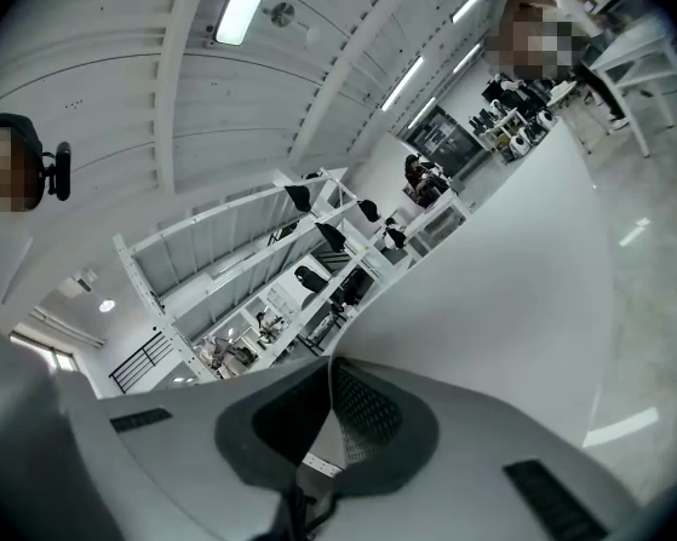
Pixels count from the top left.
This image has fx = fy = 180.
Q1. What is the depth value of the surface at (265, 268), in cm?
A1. 127.0 centimetres

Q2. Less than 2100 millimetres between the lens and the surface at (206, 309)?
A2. Yes

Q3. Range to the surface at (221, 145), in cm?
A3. 147.9 centimetres

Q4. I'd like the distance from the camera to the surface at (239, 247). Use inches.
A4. 59.2 inches

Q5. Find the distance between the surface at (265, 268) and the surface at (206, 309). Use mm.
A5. 495 millimetres

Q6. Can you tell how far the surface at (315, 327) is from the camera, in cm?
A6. 174.6 centimetres

